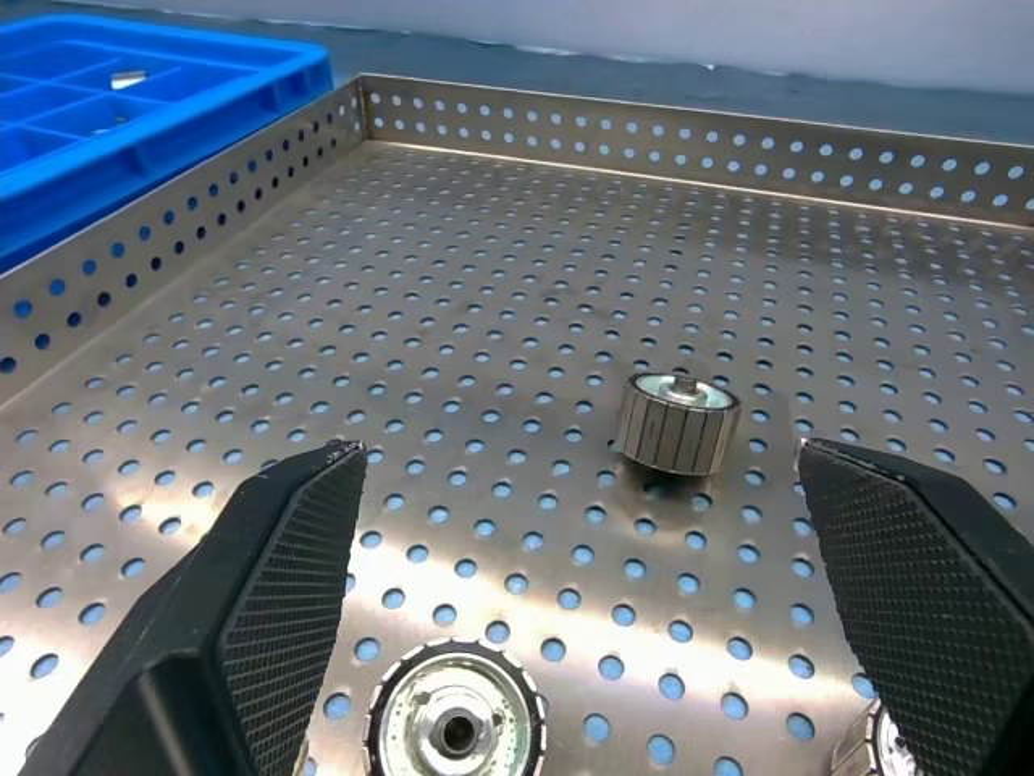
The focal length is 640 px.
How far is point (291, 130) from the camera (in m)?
0.37
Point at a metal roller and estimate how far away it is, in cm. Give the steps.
Position in the image: (676, 421)
Edges: (621, 410), (731, 437)
Size in pixels = √((731 − 621)² + (437 − 410)²) = 113 px
Real size ≈ 3.5 cm
Distance = focal length × real size ÷ size in pixels = 640 × 3.5 ÷ 113 = 19.8 cm
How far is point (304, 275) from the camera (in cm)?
31.6
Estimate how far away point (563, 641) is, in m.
0.18
